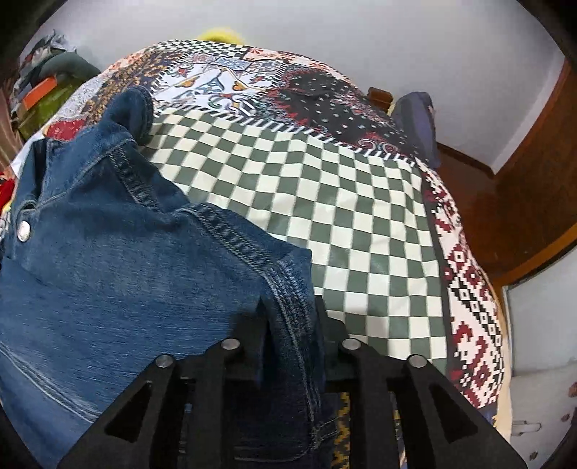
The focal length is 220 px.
What's the distance to the bedspread @ <324, 201> from the camera position? A rough figure will do.
=> 16 centimetres
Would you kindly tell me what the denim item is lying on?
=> The denim item is lying on a patterned cloth.
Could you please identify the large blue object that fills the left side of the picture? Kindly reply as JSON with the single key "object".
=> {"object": "denim garment"}
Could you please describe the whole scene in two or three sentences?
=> A blue denim garment is spread over a bed or similar surface covered by a patterned cloth with a checked centre and a decorative border. Two dark gripper fingers reach in from the bottom of the view and are at the garment's edge. A pale wall is behind, with brown wooden surfaces on the right and some assorted items in the upper left corner.
